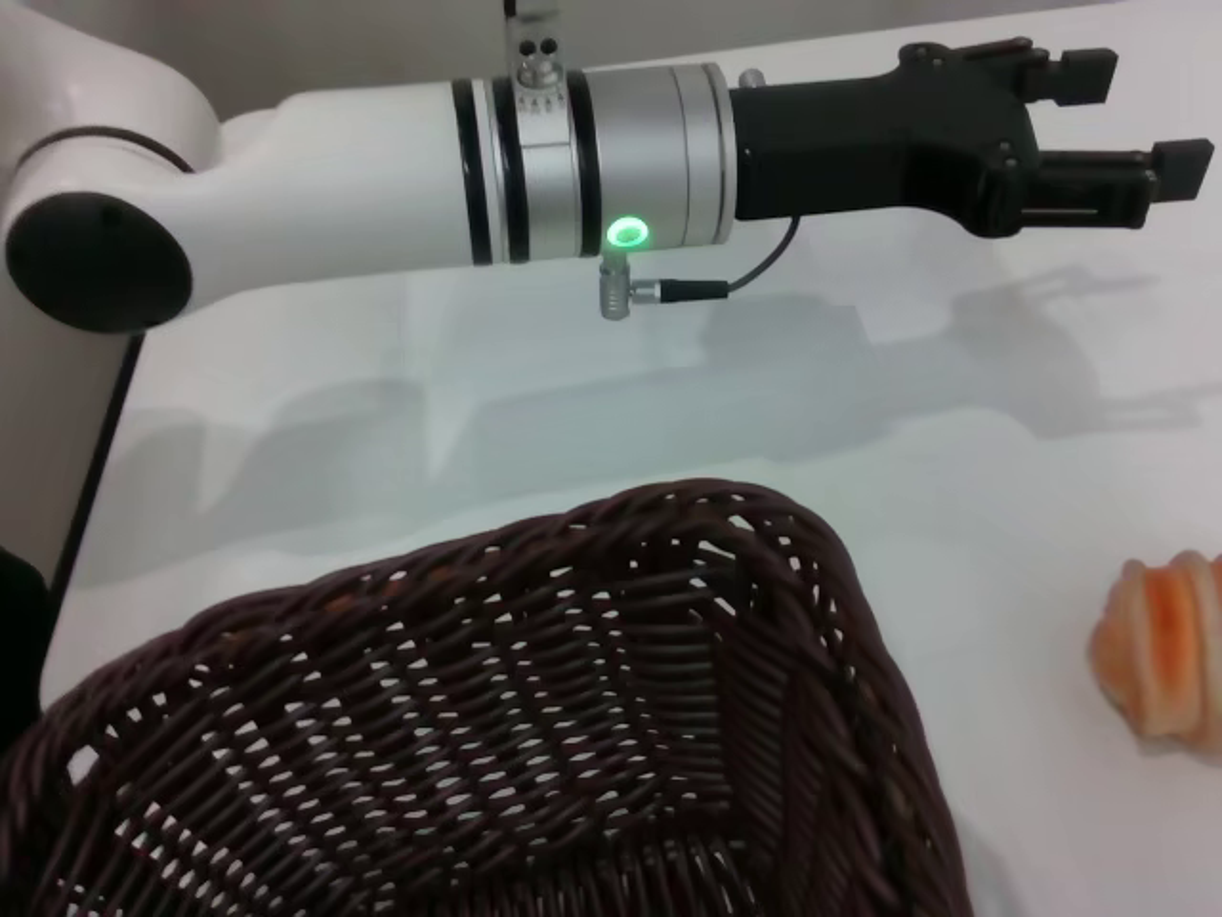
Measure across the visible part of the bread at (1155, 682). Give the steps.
Actual size ≈ 5.7 cm
Edges: (1155, 568), (1155, 744)
Apparent size = 744 - 568 = 176 px
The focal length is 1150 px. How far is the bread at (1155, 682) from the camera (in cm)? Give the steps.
Distance from the camera = focal length * actual size / apparent size = 1150 * 5.7 / 176 = 37.2 cm
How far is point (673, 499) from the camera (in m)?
0.305
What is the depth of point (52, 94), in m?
0.327
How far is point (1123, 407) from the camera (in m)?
0.489
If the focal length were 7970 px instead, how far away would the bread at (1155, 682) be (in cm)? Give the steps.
Distance from the camera = focal length * actual size / apparent size = 7970 * 5.7 / 176 = 258.1 cm
